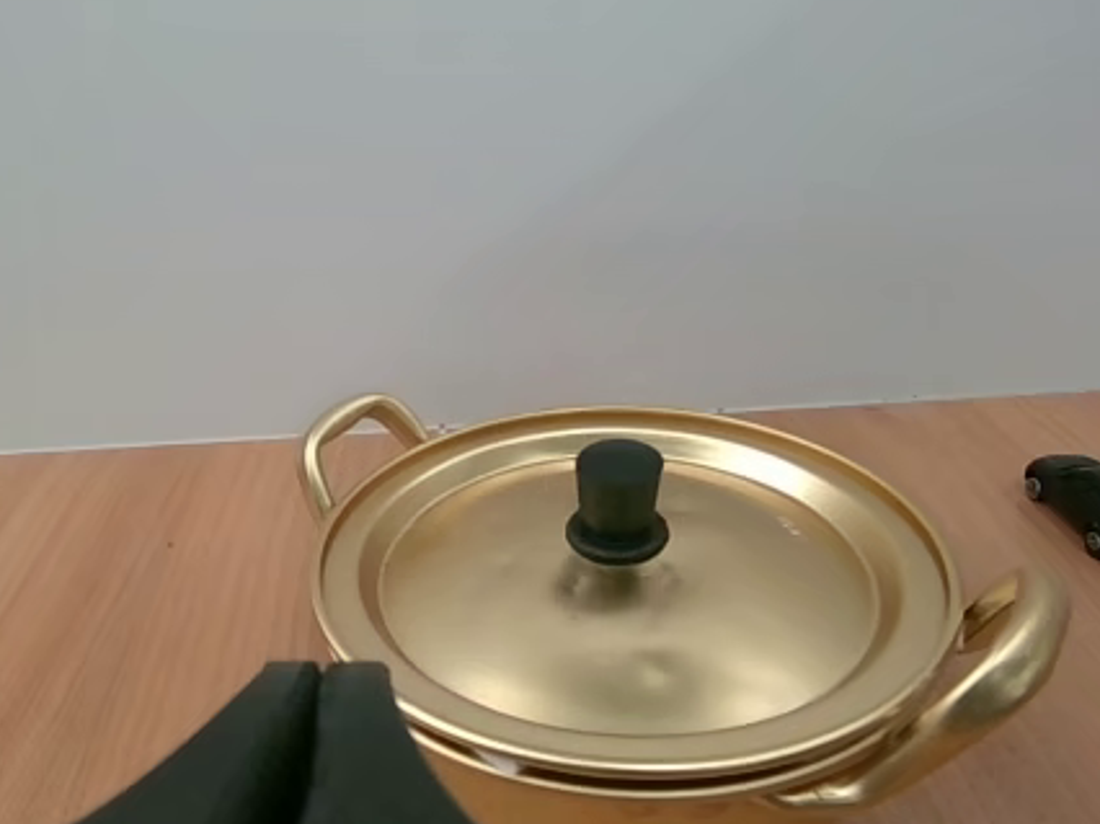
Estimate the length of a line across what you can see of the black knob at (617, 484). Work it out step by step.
Real span ≈ 3.3 cm
Edges: (617, 440), (617, 564)
Span in pixels = 564 - 440 = 124 px
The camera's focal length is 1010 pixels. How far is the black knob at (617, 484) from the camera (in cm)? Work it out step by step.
Distance = focal length × real span / span in pixels = 1010 × 3.3 / 124 = 26.9 cm
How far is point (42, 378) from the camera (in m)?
0.50
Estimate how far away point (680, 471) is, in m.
0.32
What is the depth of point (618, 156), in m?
0.44
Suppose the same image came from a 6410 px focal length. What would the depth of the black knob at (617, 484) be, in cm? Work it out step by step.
Distance = focal length × real span / span in pixels = 6410 × 3.3 / 124 = 170.6 cm
